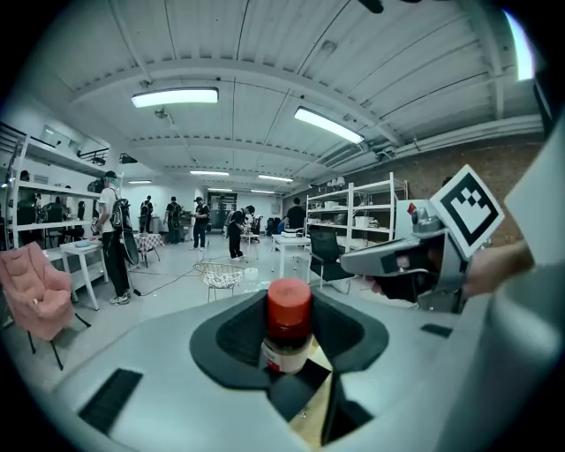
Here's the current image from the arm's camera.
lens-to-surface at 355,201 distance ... 11.1 feet.
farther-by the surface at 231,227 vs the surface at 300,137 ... 1.5 feet.
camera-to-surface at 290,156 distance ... 10.7 feet.
